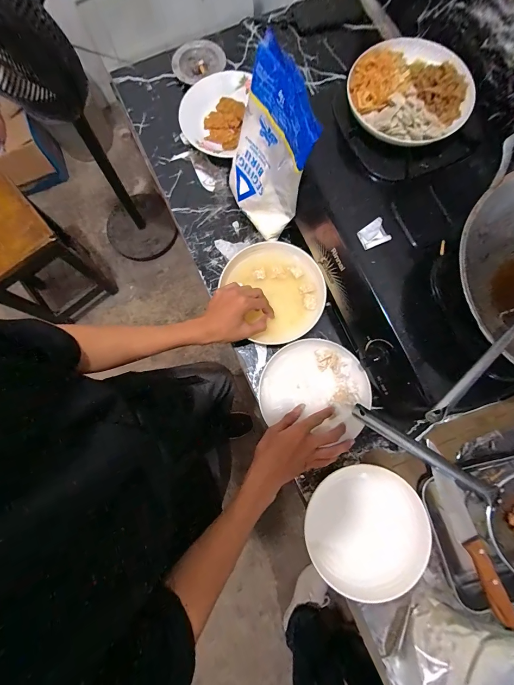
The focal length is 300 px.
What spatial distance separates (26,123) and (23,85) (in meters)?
0.617

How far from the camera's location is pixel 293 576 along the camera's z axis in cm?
118.7

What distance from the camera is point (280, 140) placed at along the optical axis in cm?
44.4

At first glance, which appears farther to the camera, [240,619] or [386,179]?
[240,619]

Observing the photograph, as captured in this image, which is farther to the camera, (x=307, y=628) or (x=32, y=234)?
(x=307, y=628)

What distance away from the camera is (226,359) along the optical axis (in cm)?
135.3

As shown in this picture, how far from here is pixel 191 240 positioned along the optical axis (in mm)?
603

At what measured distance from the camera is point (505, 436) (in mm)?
518

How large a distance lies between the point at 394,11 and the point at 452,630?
3.553 ft

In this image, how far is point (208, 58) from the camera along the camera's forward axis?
2.135ft

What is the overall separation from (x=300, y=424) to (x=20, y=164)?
1.557m

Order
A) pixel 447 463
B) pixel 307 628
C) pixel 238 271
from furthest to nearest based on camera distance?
pixel 307 628
pixel 238 271
pixel 447 463

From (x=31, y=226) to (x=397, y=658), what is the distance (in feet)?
4.215

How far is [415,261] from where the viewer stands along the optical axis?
0.486m

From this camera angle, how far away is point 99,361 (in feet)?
1.374

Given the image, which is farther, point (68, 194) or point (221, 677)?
point (68, 194)

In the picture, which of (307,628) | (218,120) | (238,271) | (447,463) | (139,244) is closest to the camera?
(447,463)

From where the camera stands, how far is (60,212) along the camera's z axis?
4.698 feet

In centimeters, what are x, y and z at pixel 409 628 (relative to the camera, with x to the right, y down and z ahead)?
(22.5, 42.2, 44.6)

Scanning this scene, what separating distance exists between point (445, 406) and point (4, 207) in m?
1.181

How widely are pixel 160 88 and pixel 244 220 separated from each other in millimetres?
364

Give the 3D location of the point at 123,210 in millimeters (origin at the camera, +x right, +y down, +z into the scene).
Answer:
(-609, -602, 1383)

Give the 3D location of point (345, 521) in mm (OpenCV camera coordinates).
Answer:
(140, 286, 482)
